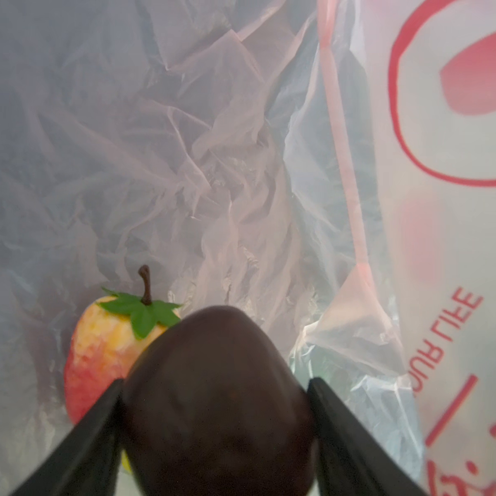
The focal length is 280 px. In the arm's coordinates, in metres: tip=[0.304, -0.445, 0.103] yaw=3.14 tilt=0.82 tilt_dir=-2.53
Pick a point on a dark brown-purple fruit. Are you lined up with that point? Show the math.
Dark brown-purple fruit: at (219, 412)
Where the gripper would land if lowered vertically: (215, 402)
Gap right in the image ≈ -0.012 m
Gap up in the image ≈ 0.009 m, ignoring height (the point only appears below the landing spot because of the viewpoint)
Image right, in the arm's axes = (cos(yaw), sin(yaw)) = (cos(3.14), sin(3.14)) = (-1.000, 0.002)
Image up, in the arm's axes = (-sin(yaw), cos(yaw)) = (-0.002, -1.000)
Move = gap right * image right + gap up * image up = -0.012 * (-1.000, 0.002) + 0.009 * (-0.002, -1.000) = (0.012, -0.009) m
New position = tip + move = (0.304, -0.445) + (0.012, -0.009) = (0.316, -0.454) m
Length of the move = sqrt(0.012^2 + (-0.009)^2) = 0.015 m
Lined up (within 0.02 m)? 0.015 < 0.02, so yes
